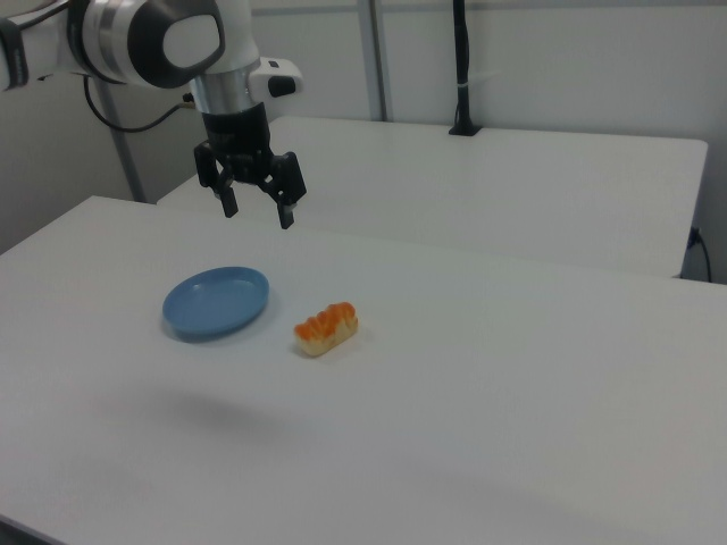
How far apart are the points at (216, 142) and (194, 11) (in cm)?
17.5
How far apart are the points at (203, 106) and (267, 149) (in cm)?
9.4
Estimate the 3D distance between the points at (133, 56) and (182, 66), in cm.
4.7
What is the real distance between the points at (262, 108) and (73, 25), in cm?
22.2
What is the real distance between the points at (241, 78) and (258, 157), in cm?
10.4
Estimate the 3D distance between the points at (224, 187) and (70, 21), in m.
0.274
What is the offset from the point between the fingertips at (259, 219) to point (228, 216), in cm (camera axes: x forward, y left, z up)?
1.0, 4.3, 0.5
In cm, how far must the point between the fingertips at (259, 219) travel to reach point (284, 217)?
5.4
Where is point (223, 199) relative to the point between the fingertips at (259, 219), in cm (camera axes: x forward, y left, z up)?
-0.6, 4.8, 2.7
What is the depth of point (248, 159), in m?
0.854
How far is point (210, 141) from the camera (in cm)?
83.5
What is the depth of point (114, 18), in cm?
67.0
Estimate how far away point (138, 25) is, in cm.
65.8
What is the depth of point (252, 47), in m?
0.781
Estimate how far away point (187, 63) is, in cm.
69.4
